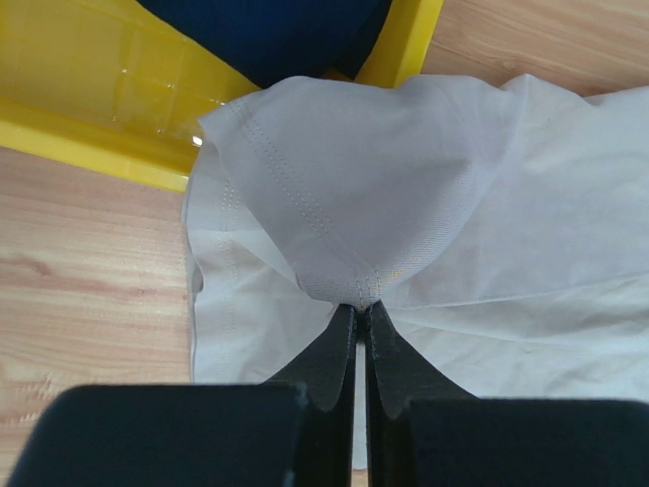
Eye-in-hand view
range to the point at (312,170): 168 mm
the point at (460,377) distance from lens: 351 mm
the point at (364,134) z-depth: 174 mm
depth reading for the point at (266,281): 303 mm
